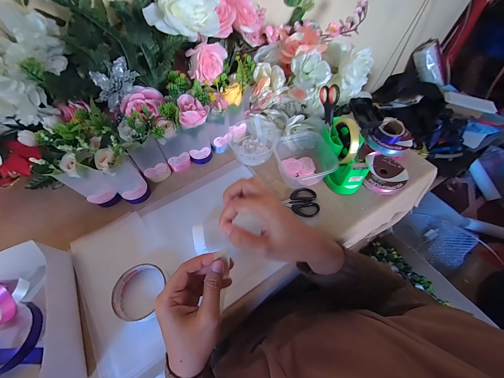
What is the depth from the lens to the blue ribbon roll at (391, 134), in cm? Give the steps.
Edge pixels: (372, 149), (404, 125)
True size across the line of sight ≈ 9.4 cm
Size in pixels = √((404 − 372)² + (149 − 125)²) = 40 px
Focal length ≈ 210 px
Distance from the camera = focal length × true size / size in pixels = 210 × 9.4 / 40 = 49.4 cm
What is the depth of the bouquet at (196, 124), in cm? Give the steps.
Edge pixels: (190, 94), (198, 164)
True size across the line of sight ≈ 14.9 cm
Size in pixels = √((198 − 190)² + (164 − 94)²) = 70 px
Distance from the camera = focal length × true size / size in pixels = 210 × 14.9 / 70 = 44.7 cm
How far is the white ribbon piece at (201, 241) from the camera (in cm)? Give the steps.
Edge pixels: (196, 224), (202, 254)
True size across the line of sight ≈ 5.0 cm
Size in pixels = √((202 − 196)² + (254 − 224)²) = 31 px
Distance from the camera = focal length × true size / size in pixels = 210 × 5.0 / 31 = 33.9 cm
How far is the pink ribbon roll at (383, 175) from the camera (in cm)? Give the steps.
Edge pixels: (364, 178), (409, 178)
True size across the line of sight ≈ 9.6 cm
Size in pixels = 409 − 364 = 45 px
Distance from the camera = focal length × true size / size in pixels = 210 × 9.6 / 45 = 44.8 cm
